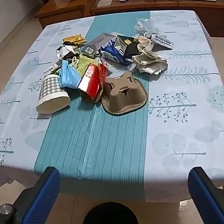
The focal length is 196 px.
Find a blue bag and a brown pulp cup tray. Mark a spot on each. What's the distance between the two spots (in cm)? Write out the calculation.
Blue bag: at (68, 76), depth ≈ 46.2 cm
Brown pulp cup tray: at (125, 94), depth ≈ 42.6 cm
Gap across the image ≈ 14.9 cm
Depth gap = 46.2 - 42.6 = 3.6 cm
Distance = √(gap across the image² + depth gap²) = √(14.9² + 3.6²) = 15.3 cm
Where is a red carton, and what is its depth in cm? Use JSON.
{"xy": [92, 84], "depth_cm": 44.0}
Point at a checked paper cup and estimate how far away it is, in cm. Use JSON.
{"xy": [52, 96], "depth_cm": 43.7}
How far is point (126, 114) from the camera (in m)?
0.432
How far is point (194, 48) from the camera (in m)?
0.540
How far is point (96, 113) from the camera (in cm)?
44.5
